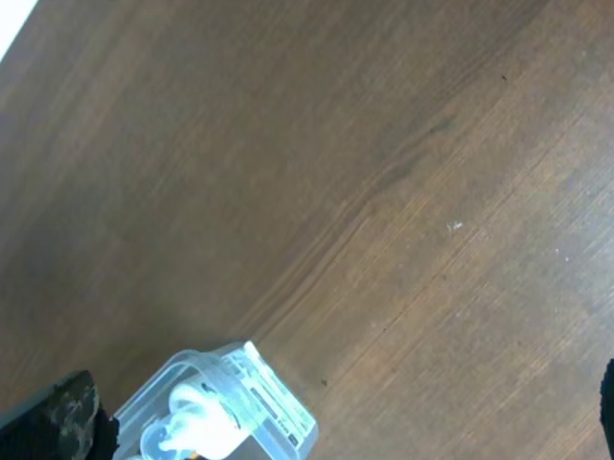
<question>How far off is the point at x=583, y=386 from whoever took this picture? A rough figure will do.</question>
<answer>36 centimeters.</answer>
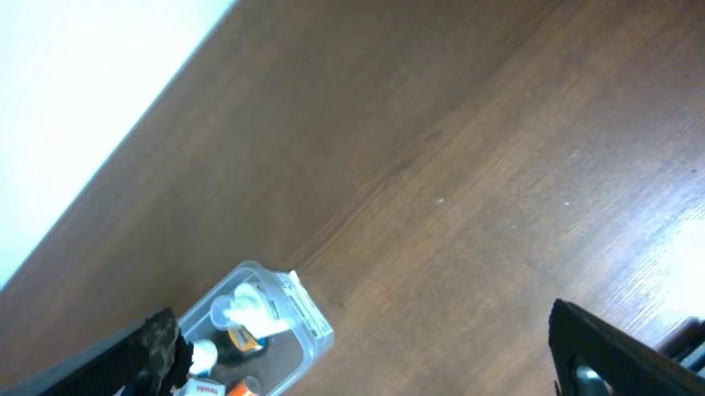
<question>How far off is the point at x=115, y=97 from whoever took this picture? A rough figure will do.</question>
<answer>58 centimeters.</answer>
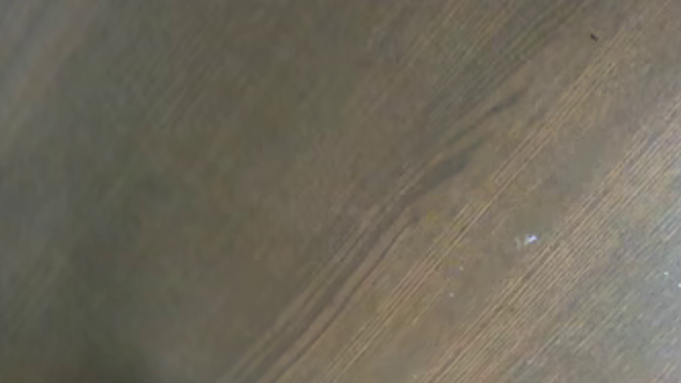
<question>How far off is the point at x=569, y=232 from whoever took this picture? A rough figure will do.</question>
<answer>39 centimeters.</answer>
